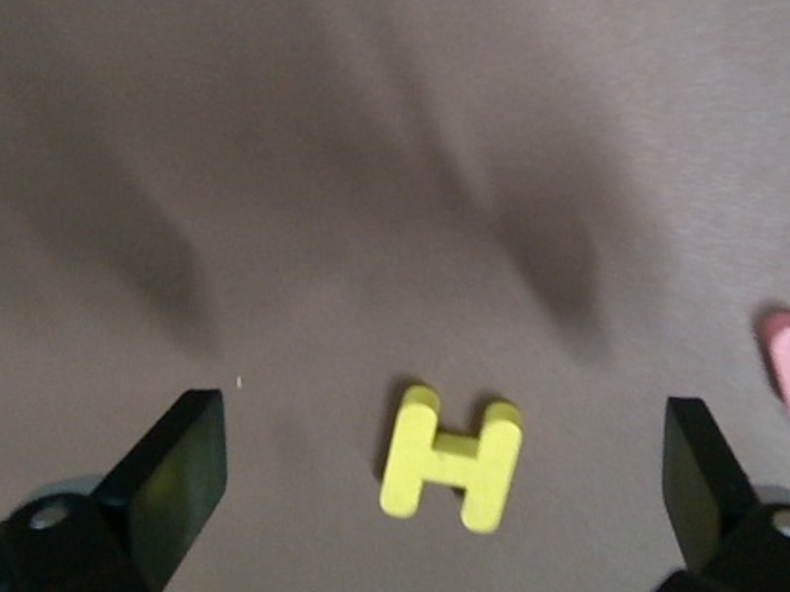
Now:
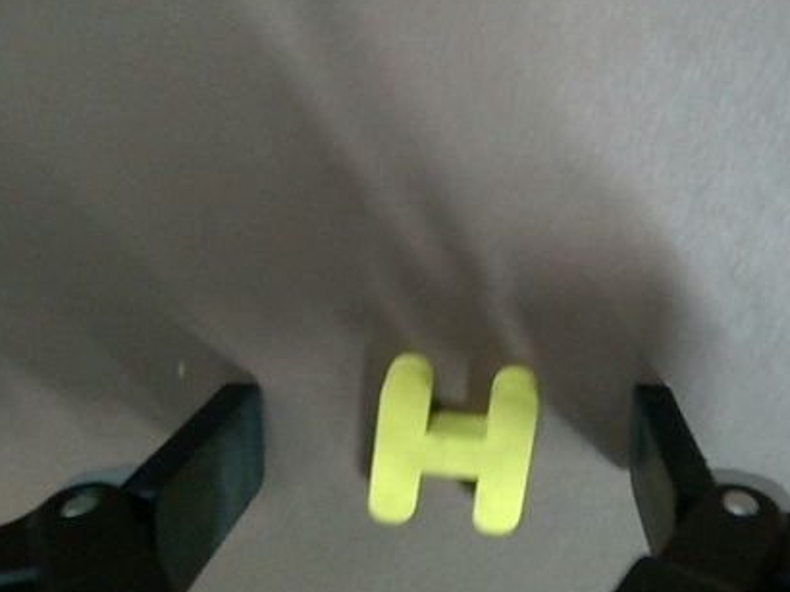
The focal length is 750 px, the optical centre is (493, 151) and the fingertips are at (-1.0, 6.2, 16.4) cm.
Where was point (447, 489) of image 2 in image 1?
[442, 494]
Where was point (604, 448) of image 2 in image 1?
[570, 474]
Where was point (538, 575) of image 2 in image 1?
[510, 567]
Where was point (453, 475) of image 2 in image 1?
[448, 483]
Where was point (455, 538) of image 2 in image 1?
[446, 533]
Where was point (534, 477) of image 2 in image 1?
[513, 491]
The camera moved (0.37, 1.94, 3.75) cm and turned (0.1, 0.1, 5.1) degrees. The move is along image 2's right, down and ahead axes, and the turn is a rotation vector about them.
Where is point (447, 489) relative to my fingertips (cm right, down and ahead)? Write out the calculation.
In image 1: (442, 494)
Lens distortion: small
With the camera's turn undone = (442, 494) rotated by (-0.1, -0.1, -5.1) degrees = (471, 499)
Parallax in x = 471 − 447 = 24 px
Pixels from centre = 471 − 493 = -22 px
Depth = (focal length × move right − pixels from centre × move ahead) / parallax = (750 × 0.37 − (-22) × 3.75) / 24 = (277.5 − (-82.5)) / 24 = 360 / 24 = 15.0 cm
Right of the camera = (x − centre x) × depth / focal length = (447 − 493) × 15.0 / 750 = -0.9 cm
Down from the camera = (y − centre y) × depth / focal length = (489 − 151) × 15.0 / 750 = 6.8 cm
From the fingertips = (right, down, depth) − fingertips = (-0.9, 6.8, 15.0) − (-1.0, 6.2, 16.4) = (0.1, 0.6, -1.4) cm
Is that point where the fingertips would close? yes
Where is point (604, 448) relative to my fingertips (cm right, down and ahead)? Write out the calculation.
In image 1: (570, 474)
Lens distortion: small
With the camera's turn undone = (570, 474) rotated by (-0.1, -0.1, -5.1) degrees = (597, 467)
Parallax in y = 467 − 448 = 19 px
Pixels from centre = 467 − 151 = 316 px
Depth = (focal length × move down − pixels from centre × move ahead) / parallax = (750 × 1.94 − 316 × 3.75) / 19 = (1455 − 1185) / 19 = 270 / 19 = 14.2 cm
Right of the camera = (x − centre x) × depth / focal length = (604 − 493) × 14.2 / 750 = 2.1 cm
Down from the camera = (y − centre y) × depth / focal length = (448 − 151) × 14.2 / 750 = 5.6 cm
From the fingertips = (right, down, depth) − fingertips = (2.1, 5.6, 14.2) − (-1.0, 6.2, 16.4) = (3.1, -0.6, -2.2) cm
Is that point where the fingertips would close? maybe
